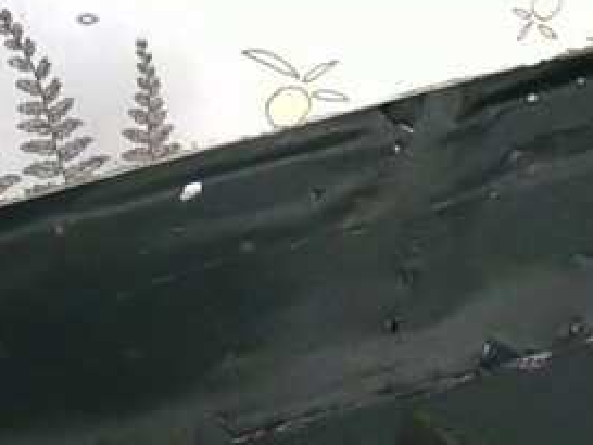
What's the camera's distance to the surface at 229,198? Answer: Roughly 0.172 m
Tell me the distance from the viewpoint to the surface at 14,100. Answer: Roughly 0.148 m
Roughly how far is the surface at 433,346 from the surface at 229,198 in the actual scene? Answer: Roughly 0.062 m
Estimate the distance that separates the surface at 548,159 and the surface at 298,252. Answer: Roughly 0.056 m
